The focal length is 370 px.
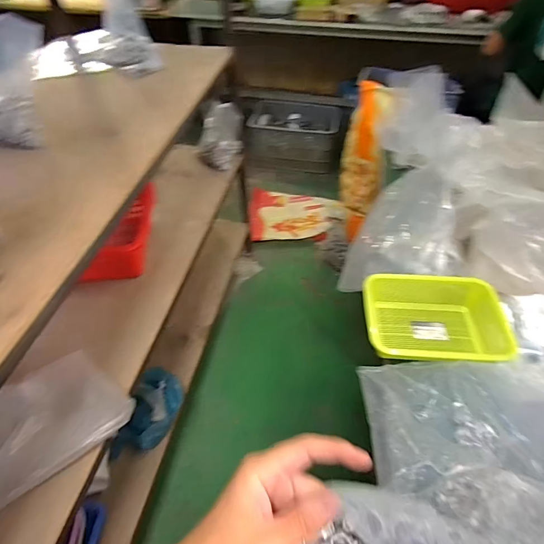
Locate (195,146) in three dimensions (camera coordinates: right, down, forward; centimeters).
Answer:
(-29.1, -47.7, 139.2)

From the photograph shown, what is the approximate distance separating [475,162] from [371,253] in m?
0.43

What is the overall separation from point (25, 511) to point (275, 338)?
0.93 m

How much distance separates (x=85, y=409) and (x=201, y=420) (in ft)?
2.16

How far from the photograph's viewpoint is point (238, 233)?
1.71 metres

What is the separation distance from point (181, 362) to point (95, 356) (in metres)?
0.45

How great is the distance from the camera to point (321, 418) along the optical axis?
4.422ft

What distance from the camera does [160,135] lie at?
82.4 centimetres

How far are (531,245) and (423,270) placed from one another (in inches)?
9.22

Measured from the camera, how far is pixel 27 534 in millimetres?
648

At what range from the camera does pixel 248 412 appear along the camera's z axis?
4.541 ft

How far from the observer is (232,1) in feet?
7.00

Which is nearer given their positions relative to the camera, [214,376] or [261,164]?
[214,376]

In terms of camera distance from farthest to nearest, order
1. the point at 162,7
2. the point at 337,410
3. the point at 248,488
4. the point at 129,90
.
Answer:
the point at 162,7 > the point at 337,410 > the point at 129,90 > the point at 248,488

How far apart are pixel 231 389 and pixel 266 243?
82.3 centimetres

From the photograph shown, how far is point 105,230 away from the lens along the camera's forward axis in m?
0.65

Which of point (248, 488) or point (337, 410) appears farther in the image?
point (337, 410)

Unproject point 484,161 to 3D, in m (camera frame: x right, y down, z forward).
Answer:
(0.581, -0.301, 1.003)

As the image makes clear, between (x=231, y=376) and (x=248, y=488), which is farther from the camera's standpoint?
(x=231, y=376)

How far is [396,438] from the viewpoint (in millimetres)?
625

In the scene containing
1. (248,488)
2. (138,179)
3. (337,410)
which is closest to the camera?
(248,488)

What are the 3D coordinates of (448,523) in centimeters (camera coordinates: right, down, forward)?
(18.6, 26.5, 38.7)

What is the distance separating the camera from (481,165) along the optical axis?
1.01 meters
